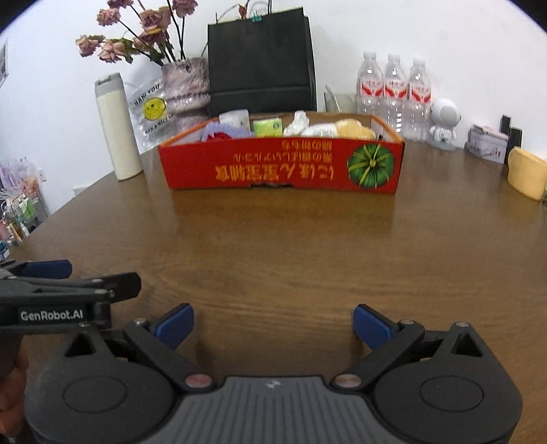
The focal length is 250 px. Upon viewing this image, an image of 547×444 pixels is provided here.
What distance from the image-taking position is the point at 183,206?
30.9cm

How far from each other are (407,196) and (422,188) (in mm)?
51

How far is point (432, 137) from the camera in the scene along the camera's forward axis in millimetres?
512

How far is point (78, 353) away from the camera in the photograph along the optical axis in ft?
0.20

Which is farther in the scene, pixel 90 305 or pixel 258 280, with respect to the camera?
pixel 258 280

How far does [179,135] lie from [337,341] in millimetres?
371

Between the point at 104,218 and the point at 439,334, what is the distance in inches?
15.69

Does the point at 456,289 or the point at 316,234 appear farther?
the point at 316,234

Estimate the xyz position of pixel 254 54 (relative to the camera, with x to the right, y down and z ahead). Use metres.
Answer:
(-0.045, -0.435, 0.455)

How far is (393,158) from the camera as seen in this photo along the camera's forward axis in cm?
26.0

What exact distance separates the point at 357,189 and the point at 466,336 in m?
0.25

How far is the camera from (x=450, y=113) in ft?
1.44

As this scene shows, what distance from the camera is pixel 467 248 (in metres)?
0.20

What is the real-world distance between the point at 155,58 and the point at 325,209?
61.0 cm

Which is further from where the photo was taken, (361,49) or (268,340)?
(361,49)

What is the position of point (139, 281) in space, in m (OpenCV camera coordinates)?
(-0.100, 0.026, 0.168)

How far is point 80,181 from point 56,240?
3.298ft

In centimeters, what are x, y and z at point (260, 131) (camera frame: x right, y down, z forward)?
(-2.5, -20.0, 41.3)

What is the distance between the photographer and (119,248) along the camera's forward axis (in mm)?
246

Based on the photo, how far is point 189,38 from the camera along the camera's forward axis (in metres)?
0.52

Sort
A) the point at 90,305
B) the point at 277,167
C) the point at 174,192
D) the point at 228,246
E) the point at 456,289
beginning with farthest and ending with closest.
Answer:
the point at 174,192, the point at 277,167, the point at 228,246, the point at 456,289, the point at 90,305

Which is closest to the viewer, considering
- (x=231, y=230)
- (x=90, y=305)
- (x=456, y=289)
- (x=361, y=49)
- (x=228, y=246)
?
(x=90, y=305)

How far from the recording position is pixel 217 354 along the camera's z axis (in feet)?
0.47
